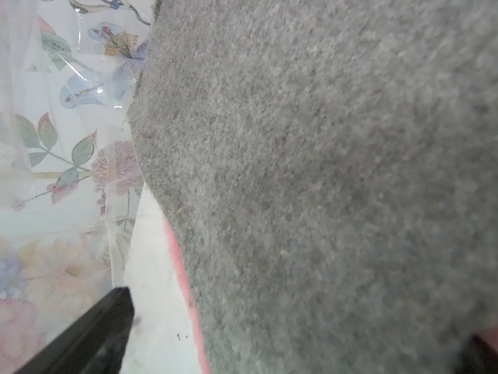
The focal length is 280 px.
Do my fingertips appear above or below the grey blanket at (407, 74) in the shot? below
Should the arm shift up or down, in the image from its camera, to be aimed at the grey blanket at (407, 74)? up
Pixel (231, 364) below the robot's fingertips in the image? yes
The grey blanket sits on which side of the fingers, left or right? right
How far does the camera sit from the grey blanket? around 3.2 inches
